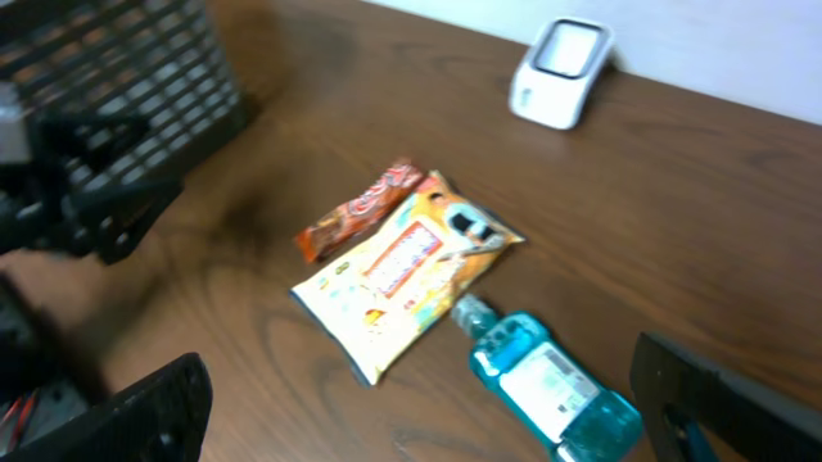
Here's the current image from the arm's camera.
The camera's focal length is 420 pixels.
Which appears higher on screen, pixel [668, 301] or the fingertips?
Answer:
pixel [668, 301]
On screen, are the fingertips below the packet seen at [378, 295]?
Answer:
yes
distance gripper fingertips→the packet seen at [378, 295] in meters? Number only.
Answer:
0.326
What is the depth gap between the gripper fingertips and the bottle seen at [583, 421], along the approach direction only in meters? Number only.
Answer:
0.160
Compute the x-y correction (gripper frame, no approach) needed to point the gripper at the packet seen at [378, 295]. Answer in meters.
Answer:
left by 0.031, down by 0.163
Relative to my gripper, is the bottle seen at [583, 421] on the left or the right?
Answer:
right
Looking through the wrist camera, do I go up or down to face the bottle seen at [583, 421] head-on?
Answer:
down
